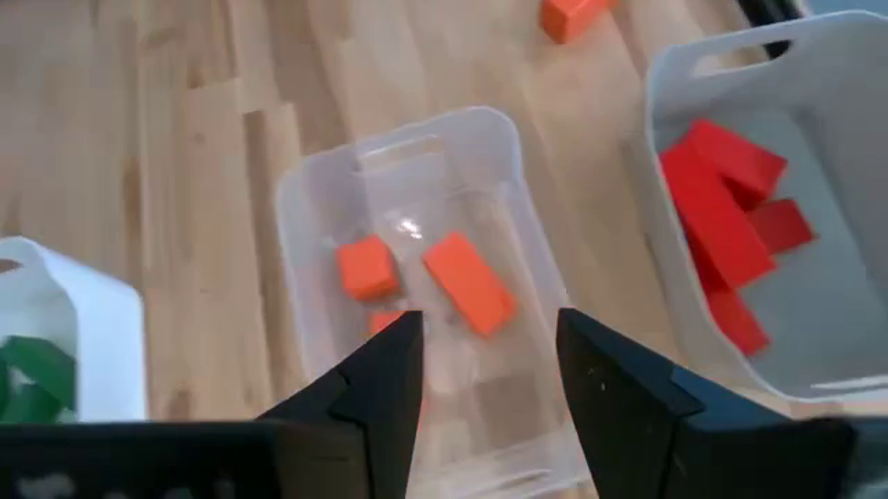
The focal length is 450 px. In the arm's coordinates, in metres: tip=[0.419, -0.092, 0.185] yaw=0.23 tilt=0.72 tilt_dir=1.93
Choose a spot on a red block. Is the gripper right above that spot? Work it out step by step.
Red block: pixel (779, 221)
Where the gripper would land: (502, 384)
Offset right in the image ~ 0.180 m
Offset up in the image ~ 0.099 m
Image right, in the arm's axes = (cos(yaw), sin(yaw)) = (cos(0.23), sin(0.23)) = (0.974, 0.228)
Image up, in the arm's axes = (-sin(yaw), cos(yaw)) = (-0.228, 0.974)
Move = offset right * image right + offset up * image up = 0.180 * (0.974, 0.228) + 0.099 * (-0.228, 0.974) = (0.153, 0.137) m
New position = tip + move = (0.419, -0.092) + (0.153, 0.137) = (0.572, 0.045) m
Distance to move = sqrt(0.153**2 + 0.137**2) = 0.205 m
Lined up (within 0.02 m)? 0.205 >= 0.02, so no
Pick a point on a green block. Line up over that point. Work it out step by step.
Green block: pixel (29, 354)
Where the gripper would land: (502, 384)
Offset right in the image ~ -0.310 m
Offset up in the image ~ 0.016 m
Image right, in the arm's axes = (cos(yaw), sin(yaw)) = (cos(0.23), sin(0.23)) = (0.974, 0.228)
Image up, in the arm's axes = (-sin(yaw), cos(yaw)) = (-0.228, 0.974)
Move = offset right * image right + offset up * image up = -0.310 * (0.974, 0.228) + 0.016 * (-0.228, 0.974) = (-0.306, -0.055) m
New position = tip + move = (0.419, -0.092) + (-0.306, -0.055) = (0.113, -0.147) m
Distance to move = sqrt((-0.306)**2 + (-0.055)**2) = 0.311 m
Lined up to begin with (within 0.02 m)? 0.311 >= 0.02, so no
